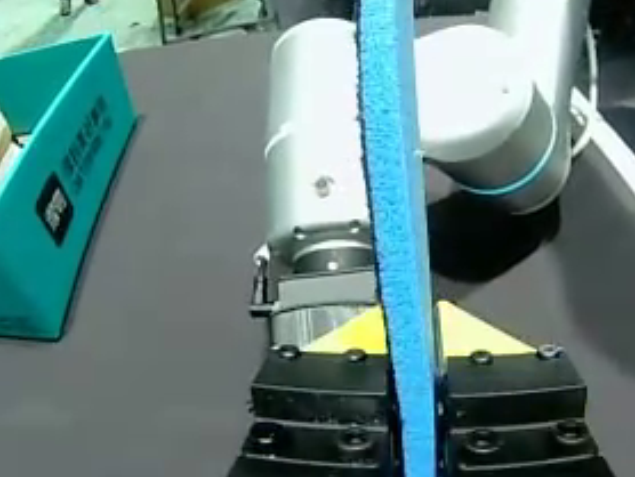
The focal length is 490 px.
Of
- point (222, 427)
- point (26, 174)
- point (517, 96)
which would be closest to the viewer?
point (517, 96)

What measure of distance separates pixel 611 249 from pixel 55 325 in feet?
1.780

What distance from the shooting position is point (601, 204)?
0.452 metres

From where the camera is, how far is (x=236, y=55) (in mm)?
774

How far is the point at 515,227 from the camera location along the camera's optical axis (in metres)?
0.453

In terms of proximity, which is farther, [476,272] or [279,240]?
[476,272]

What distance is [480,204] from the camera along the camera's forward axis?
481 mm

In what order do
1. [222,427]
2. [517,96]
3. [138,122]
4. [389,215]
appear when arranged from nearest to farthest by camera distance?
[389,215] < [517,96] < [222,427] < [138,122]

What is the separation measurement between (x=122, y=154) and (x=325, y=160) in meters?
0.412

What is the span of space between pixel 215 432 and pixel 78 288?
0.717 feet

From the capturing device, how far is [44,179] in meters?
0.422

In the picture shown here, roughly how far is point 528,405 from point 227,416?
1.070ft

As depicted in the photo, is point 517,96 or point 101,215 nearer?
point 517,96

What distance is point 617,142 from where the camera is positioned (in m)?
0.518

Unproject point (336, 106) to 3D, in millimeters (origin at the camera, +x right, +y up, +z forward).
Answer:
(12, 91, 328)

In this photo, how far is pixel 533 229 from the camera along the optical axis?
446 mm

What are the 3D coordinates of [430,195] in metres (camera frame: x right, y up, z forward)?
(0.119, 0.045, 0.499)

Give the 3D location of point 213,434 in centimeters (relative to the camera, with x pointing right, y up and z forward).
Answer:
(-8.8, -15.5, 35.5)

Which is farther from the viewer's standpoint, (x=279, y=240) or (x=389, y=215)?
(x=279, y=240)

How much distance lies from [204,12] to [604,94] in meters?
2.512

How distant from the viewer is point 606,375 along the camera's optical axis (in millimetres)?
330

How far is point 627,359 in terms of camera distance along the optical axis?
334mm

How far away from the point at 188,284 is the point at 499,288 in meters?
0.287
